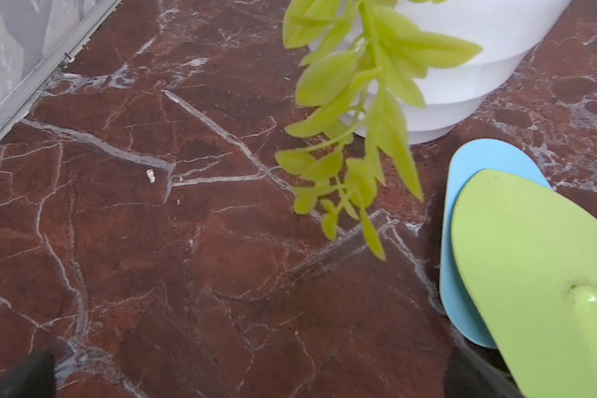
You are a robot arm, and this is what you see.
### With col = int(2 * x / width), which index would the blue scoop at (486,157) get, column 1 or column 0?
Column 1.

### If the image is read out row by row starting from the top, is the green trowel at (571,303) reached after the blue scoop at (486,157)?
Yes.

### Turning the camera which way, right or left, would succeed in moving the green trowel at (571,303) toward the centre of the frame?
Right.

